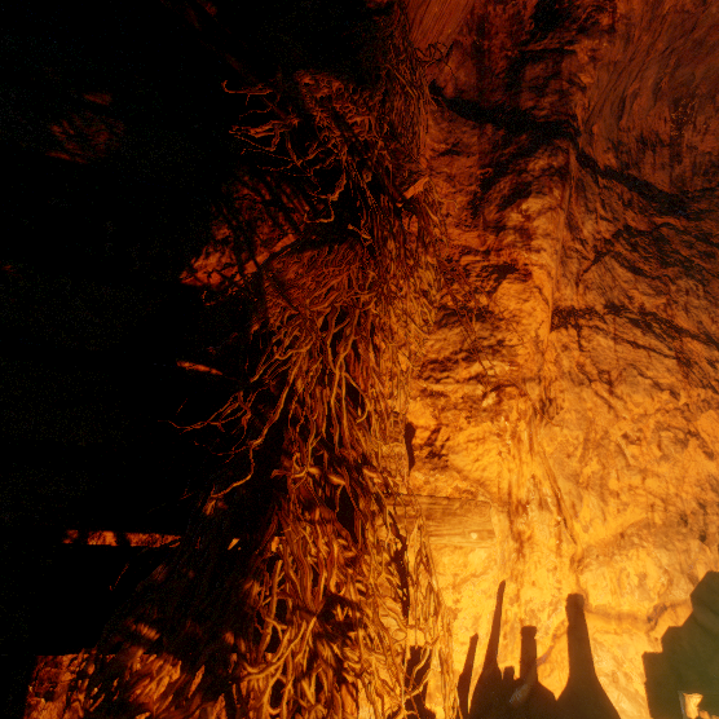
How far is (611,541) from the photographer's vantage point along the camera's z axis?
2.28 metres

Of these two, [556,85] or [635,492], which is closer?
[556,85]

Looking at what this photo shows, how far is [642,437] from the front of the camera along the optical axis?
94.1 inches

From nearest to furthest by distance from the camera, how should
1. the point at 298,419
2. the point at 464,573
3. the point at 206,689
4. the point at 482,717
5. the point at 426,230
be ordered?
the point at 206,689 → the point at 298,419 → the point at 426,230 → the point at 464,573 → the point at 482,717

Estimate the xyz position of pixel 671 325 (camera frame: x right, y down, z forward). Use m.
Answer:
(1.88, -0.21, 2.58)

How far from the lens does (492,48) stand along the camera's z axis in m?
2.20

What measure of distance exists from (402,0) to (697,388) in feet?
8.53

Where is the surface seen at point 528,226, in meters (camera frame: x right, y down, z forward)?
(0.83, -0.66, 2.07)

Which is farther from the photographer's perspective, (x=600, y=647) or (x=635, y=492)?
(x=635, y=492)

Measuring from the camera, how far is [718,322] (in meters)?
2.70

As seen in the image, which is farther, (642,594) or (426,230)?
(642,594)

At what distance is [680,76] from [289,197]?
2.85 meters

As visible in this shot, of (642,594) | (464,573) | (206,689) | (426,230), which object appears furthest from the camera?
(642,594)

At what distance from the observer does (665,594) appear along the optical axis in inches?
89.3

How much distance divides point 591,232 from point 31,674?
3295 millimetres

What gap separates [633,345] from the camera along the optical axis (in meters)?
2.48

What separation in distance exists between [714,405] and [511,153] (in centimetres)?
192

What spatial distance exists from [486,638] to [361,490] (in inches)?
54.7

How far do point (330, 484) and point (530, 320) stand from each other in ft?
4.42

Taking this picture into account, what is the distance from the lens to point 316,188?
1.89m

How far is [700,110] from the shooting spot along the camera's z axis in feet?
9.65

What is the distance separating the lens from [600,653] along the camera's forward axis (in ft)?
6.92

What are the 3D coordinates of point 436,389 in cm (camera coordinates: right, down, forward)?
(35, 14, 193)
